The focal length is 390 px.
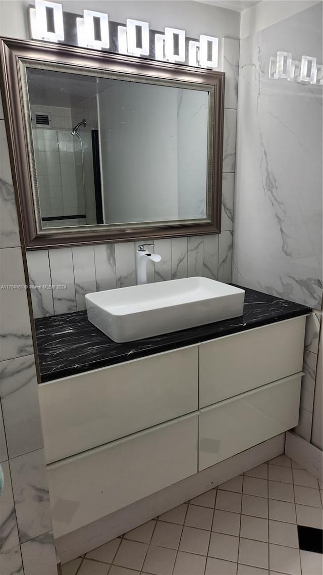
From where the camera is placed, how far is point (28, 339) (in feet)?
3.75

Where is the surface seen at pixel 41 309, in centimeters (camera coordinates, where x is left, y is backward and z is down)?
(53, -173, 10)

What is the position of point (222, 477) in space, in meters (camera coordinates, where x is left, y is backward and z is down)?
(-0.30, -1.91, 0.93)

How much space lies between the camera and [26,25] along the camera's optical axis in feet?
4.79

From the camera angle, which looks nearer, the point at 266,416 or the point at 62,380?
the point at 62,380

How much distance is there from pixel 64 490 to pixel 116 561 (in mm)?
438

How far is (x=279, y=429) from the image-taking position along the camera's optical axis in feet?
6.37

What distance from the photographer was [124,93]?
5.68 ft

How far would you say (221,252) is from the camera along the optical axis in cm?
221

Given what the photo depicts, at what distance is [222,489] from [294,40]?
2.07 meters

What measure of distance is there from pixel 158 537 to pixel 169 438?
17.9 inches

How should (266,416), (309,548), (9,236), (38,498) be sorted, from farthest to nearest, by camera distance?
1. (266,416)
2. (309,548)
3. (38,498)
4. (9,236)

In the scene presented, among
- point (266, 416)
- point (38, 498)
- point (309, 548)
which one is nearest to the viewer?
point (38, 498)

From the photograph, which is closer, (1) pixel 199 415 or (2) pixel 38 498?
(2) pixel 38 498

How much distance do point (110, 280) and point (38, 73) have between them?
0.91 metres

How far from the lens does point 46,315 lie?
175cm

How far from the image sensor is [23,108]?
151 cm

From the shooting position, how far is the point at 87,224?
1.75m

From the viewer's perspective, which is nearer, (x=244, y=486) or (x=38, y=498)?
(x=38, y=498)

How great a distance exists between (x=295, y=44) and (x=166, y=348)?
1.41 meters

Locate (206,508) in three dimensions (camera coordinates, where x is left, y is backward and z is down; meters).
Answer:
(-0.20, -1.78, 1.00)

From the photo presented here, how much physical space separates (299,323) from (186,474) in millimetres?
844

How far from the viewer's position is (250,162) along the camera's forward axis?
2014 millimetres
